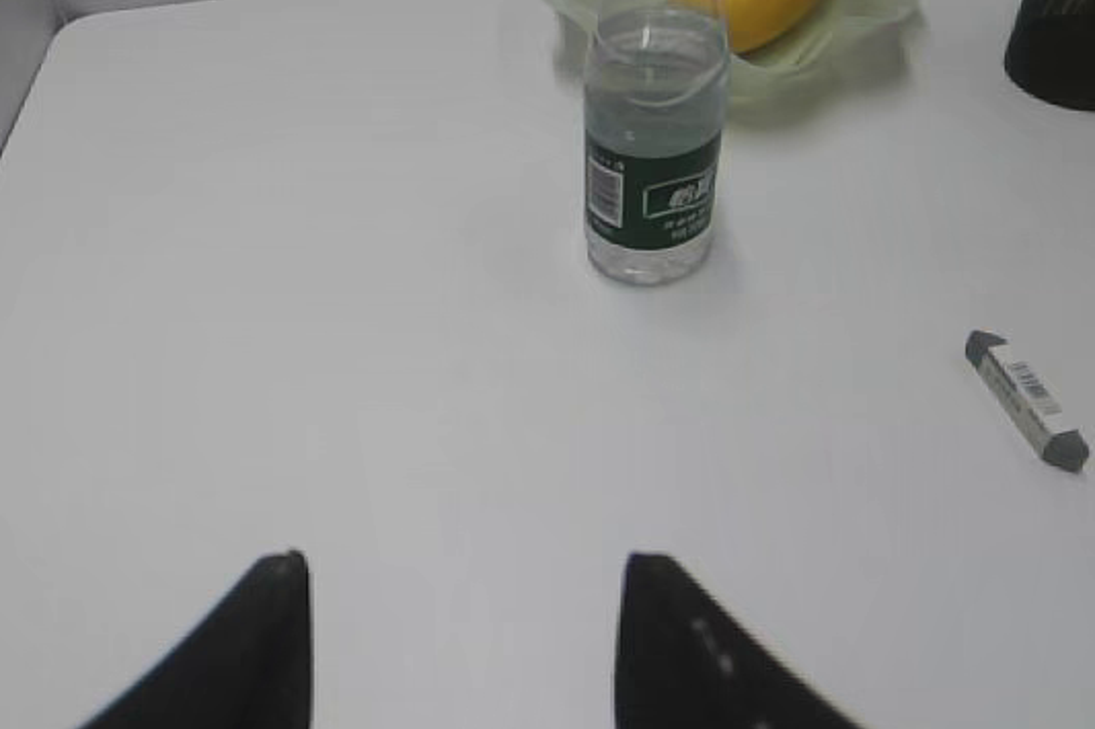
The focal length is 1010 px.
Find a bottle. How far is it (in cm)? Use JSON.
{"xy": [658, 54], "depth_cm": 39.3}
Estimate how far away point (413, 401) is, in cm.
44.4
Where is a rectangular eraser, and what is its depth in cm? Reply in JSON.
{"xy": [1015, 382], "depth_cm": 39.6}
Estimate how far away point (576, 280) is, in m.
0.481
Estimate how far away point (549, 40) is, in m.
0.618
